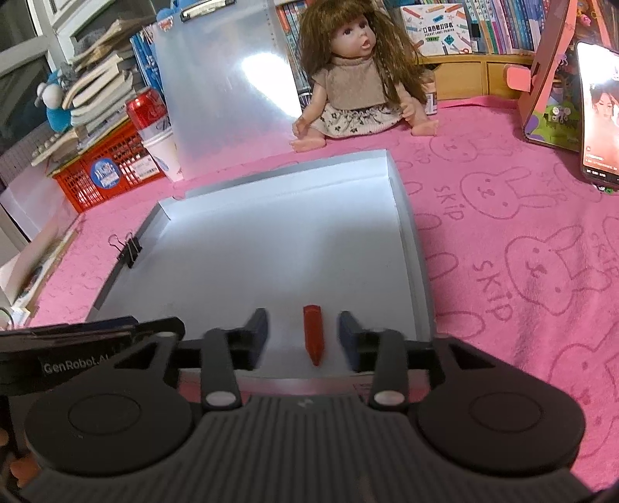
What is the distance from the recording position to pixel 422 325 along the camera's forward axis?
0.156m

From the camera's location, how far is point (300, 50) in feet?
1.194

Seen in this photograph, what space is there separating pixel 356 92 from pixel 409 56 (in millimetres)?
104

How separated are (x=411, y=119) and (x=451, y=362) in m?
0.382

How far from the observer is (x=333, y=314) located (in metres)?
0.200

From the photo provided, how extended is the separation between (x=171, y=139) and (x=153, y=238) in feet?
0.693

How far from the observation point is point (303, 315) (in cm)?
19.6

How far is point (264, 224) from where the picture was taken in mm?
297

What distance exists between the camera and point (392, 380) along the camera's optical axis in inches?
2.50

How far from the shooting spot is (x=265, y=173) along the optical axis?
12.67 inches

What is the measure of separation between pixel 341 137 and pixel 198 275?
0.944 feet

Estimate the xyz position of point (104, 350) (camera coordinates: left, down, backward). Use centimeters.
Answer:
(10.2, 5.3, -11.3)

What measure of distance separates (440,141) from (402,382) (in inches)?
14.26

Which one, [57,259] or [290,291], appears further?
[57,259]

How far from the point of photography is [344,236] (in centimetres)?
25.2

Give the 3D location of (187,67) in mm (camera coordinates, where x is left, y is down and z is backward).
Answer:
(207, -313, -404)

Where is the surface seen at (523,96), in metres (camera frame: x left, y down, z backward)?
(-0.328, -0.226, -0.298)

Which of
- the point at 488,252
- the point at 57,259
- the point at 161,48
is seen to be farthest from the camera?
the point at 57,259

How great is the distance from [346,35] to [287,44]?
0.129 metres

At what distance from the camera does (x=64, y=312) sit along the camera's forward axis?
0.307m

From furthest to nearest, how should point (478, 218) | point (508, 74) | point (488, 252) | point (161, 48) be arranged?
1. point (161, 48)
2. point (508, 74)
3. point (478, 218)
4. point (488, 252)

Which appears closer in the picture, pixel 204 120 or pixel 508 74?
pixel 508 74
